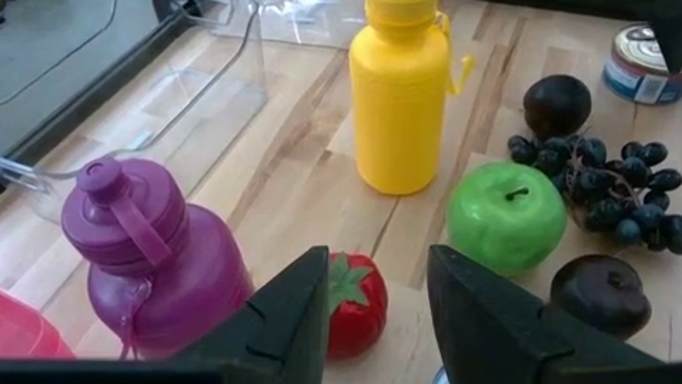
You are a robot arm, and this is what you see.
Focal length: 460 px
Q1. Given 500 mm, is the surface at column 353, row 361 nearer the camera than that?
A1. yes

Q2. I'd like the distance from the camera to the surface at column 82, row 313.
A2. 357 mm

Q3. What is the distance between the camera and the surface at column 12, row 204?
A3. 436 mm

